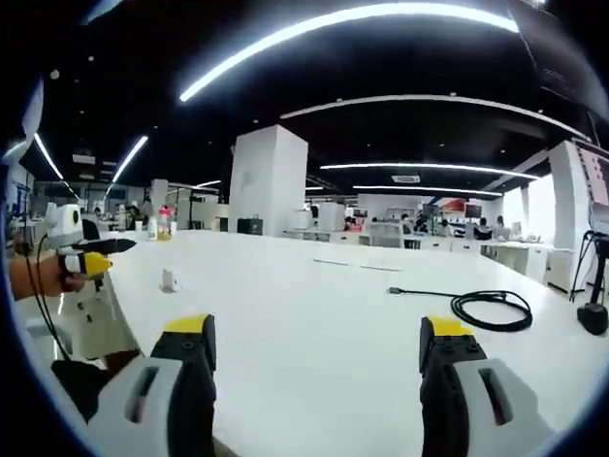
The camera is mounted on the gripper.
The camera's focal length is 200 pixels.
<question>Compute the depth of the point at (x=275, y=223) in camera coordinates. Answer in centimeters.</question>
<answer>approx. 340.4 cm</answer>
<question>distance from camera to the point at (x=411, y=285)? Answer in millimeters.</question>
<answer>approx. 400 mm</answer>
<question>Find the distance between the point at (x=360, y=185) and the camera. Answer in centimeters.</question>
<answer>approx. 556.8 cm</answer>
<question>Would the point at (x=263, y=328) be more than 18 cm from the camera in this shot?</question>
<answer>yes</answer>
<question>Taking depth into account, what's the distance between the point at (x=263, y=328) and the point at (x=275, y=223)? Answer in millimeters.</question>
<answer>approx. 3213 mm</answer>
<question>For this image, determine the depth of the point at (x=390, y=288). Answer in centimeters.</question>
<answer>approx. 36.6 cm</answer>
